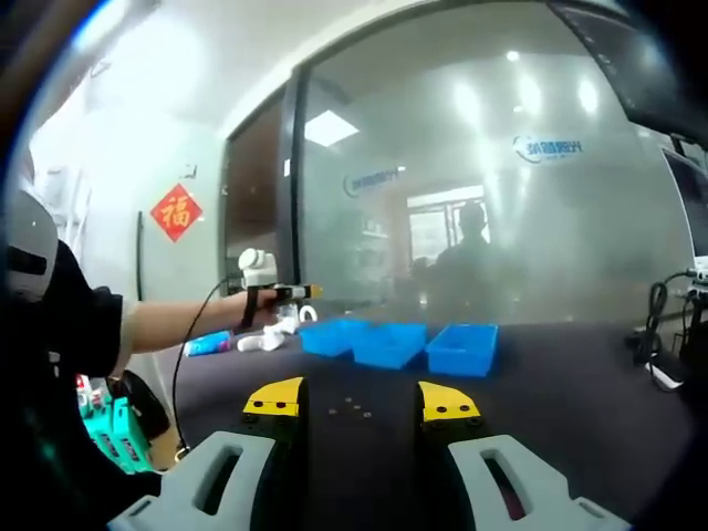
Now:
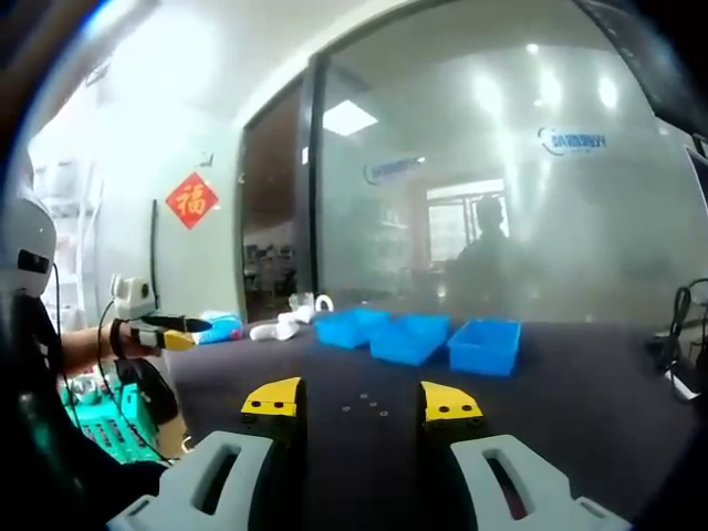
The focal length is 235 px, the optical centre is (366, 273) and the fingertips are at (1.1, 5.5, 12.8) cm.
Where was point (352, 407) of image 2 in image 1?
[338, 410]
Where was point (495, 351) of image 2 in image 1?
[472, 353]
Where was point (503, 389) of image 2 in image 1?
[485, 390]
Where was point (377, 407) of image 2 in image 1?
[361, 409]
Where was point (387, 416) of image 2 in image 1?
[371, 417]
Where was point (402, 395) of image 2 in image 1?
[384, 399]
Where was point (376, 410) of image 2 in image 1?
[360, 412]
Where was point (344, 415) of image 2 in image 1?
[330, 418]
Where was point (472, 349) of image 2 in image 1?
[450, 352]
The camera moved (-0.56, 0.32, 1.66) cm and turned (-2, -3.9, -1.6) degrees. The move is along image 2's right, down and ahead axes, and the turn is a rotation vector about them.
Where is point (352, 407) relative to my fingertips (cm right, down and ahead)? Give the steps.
Same point in image 1: (338, 410)
Lens distortion: too large to triangulate
Depth ≈ 27.3 cm
Right of the camera ≈ -1.9 cm
Down from the camera ≈ 17.7 cm
From the fingertips = (right, down, depth) - fingertips = (-1.9, 17.7, 27.3) - (1.1, 5.5, 12.8) = (-3.0, 12.2, 14.5) cm
Between the fingers? no
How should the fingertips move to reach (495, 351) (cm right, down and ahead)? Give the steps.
Same point in image 1: (472, 353)
Lens distortion: too large to triangulate
Depth ≈ 30.9 cm
Right of the camera ≈ 19.7 cm
Down from the camera ≈ 12.0 cm
From the fingertips = (right, down, depth) - fingertips = (19.7, 12.0, 30.9) - (1.1, 5.5, 12.8) = (18.6, 6.5, 18.1) cm
Between the fingers? no
